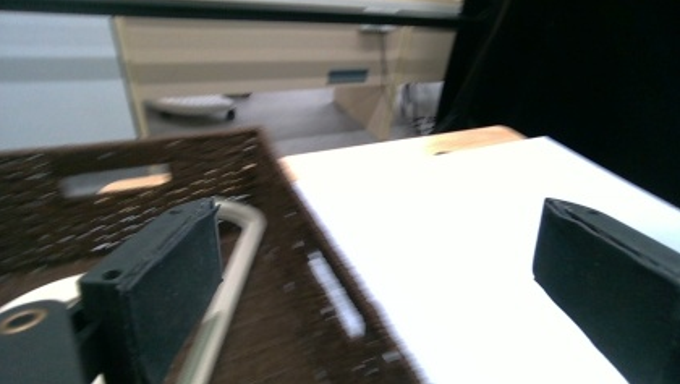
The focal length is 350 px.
[request] What's the depth of point (x=57, y=258) in this frame?
[reply] 32.1 centimeters
[request] Say the depth of point (x=630, y=110).
[reply] 104.3 centimeters
[request] Which one is deeper in the image, point (x=408, y=125) or point (x=590, y=136)?
[reply] point (x=408, y=125)
[request] Estimate, in the real 3D scene, the distance from point (x=590, y=136) to point (x=57, y=258).
[reply] 140.7 centimeters
